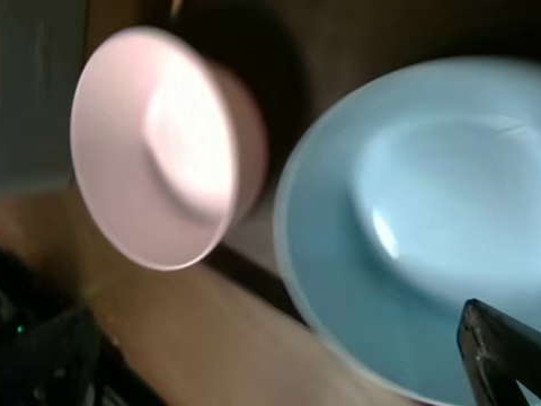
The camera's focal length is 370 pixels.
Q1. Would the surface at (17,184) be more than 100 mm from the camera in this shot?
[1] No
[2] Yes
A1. 2

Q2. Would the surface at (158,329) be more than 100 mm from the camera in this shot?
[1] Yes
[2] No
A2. 1

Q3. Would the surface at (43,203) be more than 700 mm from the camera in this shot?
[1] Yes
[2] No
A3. 2

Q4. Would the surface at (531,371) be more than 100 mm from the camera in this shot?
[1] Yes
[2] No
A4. 2

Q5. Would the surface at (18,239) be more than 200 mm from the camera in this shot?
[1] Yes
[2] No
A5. 1

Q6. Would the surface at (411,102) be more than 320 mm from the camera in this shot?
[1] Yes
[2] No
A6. 2

